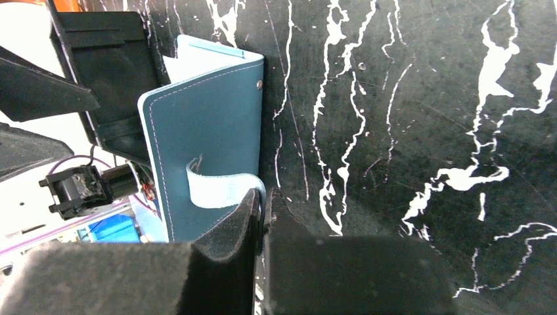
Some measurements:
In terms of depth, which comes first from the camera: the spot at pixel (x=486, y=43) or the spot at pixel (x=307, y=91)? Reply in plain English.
The spot at pixel (x=486, y=43) is in front.
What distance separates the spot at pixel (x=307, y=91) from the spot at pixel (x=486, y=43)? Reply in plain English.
That's roughly 82mm.
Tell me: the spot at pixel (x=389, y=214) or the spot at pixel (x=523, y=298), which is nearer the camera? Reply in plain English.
The spot at pixel (x=523, y=298) is in front.
